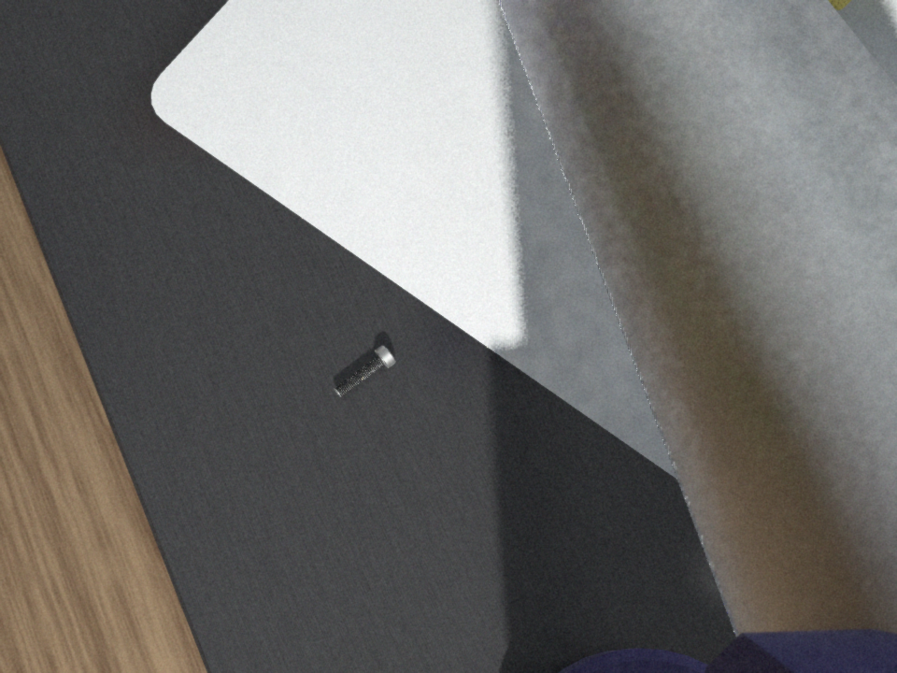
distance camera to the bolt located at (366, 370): 43.3 cm
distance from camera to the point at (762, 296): 13.4 cm
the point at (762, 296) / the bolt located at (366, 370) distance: 30.9 cm
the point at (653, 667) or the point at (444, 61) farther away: the point at (444, 61)
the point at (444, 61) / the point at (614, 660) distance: 27.3 cm
